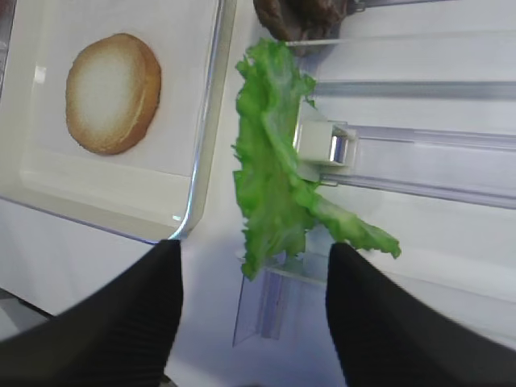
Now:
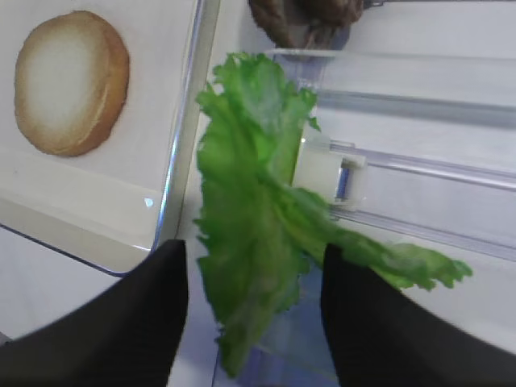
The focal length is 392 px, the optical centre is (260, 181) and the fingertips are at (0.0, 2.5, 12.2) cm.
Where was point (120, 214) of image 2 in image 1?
[155, 198]
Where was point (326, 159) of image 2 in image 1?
[322, 125]
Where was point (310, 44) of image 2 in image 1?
[304, 39]
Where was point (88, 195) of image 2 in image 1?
[127, 185]
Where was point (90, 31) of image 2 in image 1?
[129, 49]
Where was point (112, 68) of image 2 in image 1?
[147, 77]
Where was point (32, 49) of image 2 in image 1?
[80, 67]
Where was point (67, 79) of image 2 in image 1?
[110, 89]
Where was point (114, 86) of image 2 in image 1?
[150, 92]
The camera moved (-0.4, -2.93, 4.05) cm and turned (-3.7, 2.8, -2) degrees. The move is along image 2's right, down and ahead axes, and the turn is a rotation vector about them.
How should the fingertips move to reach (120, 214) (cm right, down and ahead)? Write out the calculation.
Match in image 1: (155, 198)
Lens distortion: small
With the camera's turn undone = (155, 198) rotated by (3.7, -2.8, 2) degrees = (134, 169)
Shift in y = 169 - 214 = -45 px
Pixels from centre = 169 - 181 = -12 px
Depth = (focal length * move down - pixels from centre * move ahead) / shift = (392 * (-2.93) - (-12) * 4.05) / (-45) = (-1148.56 - (-48.6)) / (-45) = -1099.96 / (-45) = 24.4 cm
Right of the camera = (x - centre x) * depth / focal length = (120 - 260) * 24.4 / 392 = -8.7 cm
Down from the camera = (y - centre y) * depth / focal length = (214 - 181) * 24.4 / 392 = 2.1 cm
Offset = (right, down, depth) - fingertips = (-8.7, 2.1, 24.4) - (0.0, 2.5, 12.2) = (-8.7, -0.4, 12.2) cm
Between the fingers? no
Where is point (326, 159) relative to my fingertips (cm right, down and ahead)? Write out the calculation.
Match in image 1: (322, 125)
Lens distortion: small
With the camera's turn undone = (322, 125) rotated by (3.7, -2.8, 2) degrees = (305, 101)
Shift in y = 101 - 159 = -58 px
Pixels from centre = 101 - 181 = -80 px
Depth = (focal length * move down - pixels from centre * move ahead) / shift = (392 * (-2.93) - (-80) * 4.05) / (-58) = (-1148.56 - (-324)) / (-58) = -824.56 / (-58) = 14.2 cm
Right of the camera = (x - centre x) * depth / focal length = (326 - 260) * 14.2 / 392 = 2.4 cm
Down from the camera = (y - centre y) * depth / focal length = (159 - 181) * 14.2 / 392 = -0.8 cm
Offset = (right, down, depth) - fingertips = (2.4, -0.8, 14.2) - (0.0, 2.5, 12.2) = (2.4, -3.3, 2.0) cm
Between the fingers? no
